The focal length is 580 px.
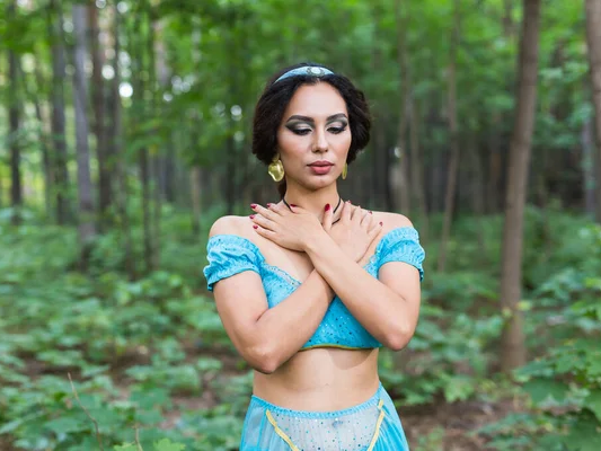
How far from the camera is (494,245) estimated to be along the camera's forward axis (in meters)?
14.1

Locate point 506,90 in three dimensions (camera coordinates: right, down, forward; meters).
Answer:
(5.40, -3.53, 15.16)

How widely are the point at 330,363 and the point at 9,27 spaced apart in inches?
295

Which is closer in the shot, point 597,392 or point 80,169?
point 597,392

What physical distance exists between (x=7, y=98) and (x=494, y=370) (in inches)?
428

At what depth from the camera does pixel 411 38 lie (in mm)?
12782

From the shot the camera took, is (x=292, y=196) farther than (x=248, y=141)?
No

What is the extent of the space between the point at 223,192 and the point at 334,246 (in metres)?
23.9

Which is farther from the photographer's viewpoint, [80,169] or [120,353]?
[80,169]

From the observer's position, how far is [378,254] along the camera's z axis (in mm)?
1953

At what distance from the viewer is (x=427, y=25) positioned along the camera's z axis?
12.2 m

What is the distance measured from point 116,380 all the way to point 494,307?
5882 millimetres

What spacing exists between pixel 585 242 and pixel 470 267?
7.68 feet

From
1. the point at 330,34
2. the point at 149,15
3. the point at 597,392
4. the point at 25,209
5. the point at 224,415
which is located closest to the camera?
the point at 597,392

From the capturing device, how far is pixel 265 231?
6.34 feet

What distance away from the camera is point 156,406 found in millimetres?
4875

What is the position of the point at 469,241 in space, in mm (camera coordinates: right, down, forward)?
(4528, 437, 15502)

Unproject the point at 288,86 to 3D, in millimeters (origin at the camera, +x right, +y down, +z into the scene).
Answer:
(-41, -466, 1941)

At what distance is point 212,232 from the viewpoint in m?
1.94

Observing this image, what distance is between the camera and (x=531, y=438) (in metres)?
4.01

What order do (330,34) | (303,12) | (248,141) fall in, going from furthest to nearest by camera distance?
(330,34) → (303,12) → (248,141)

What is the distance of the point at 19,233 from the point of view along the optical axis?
44.5 ft

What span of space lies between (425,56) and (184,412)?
35.7 feet
